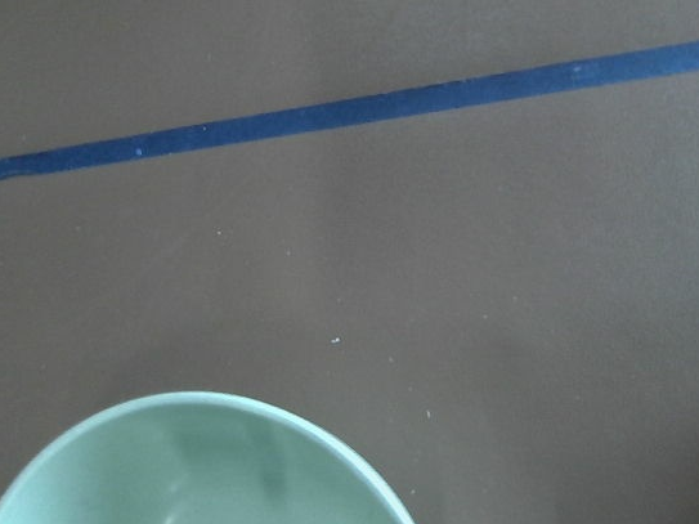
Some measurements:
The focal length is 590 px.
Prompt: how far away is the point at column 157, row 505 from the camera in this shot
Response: approximately 19.6 centimeters

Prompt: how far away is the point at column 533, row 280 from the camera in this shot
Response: approximately 19.5 centimeters

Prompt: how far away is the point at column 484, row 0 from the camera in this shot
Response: approximately 21.4 centimeters

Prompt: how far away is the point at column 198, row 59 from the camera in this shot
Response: approximately 23.6 centimeters

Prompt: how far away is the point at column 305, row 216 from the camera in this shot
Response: approximately 21.6 centimeters

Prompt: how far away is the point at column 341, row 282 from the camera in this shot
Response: approximately 21.0 centimeters

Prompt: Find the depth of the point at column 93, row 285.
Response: approximately 23.1 centimeters

